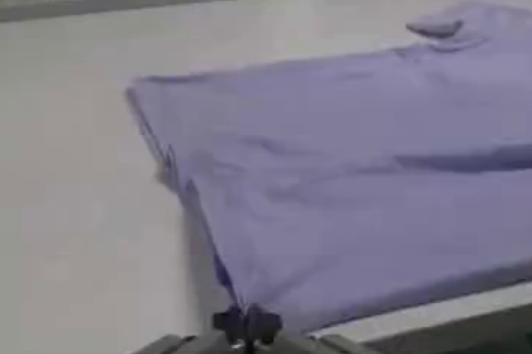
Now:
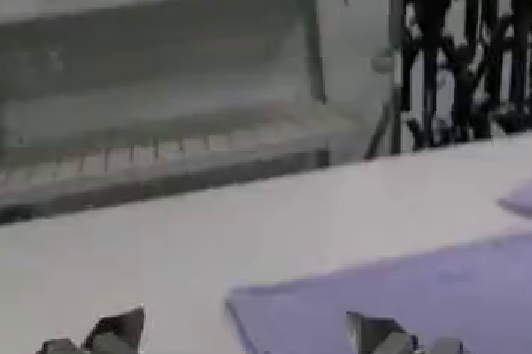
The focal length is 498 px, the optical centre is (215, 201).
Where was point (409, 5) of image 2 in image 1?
out of view
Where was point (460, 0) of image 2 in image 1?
out of view
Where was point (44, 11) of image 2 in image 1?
out of view
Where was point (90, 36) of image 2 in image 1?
out of view
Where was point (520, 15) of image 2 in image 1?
out of view
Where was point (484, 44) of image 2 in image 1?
out of view
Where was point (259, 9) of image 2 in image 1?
out of view
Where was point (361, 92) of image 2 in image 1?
out of view
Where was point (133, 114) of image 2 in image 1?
out of view
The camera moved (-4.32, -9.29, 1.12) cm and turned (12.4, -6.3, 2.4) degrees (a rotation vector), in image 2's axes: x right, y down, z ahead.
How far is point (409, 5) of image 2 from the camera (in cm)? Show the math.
Same point in image 1: out of view, so can't triangulate
Depth ≈ 125.4 cm
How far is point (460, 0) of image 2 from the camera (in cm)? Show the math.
Same point in image 1: out of view, so can't triangulate
Depth ≈ 122.6 cm
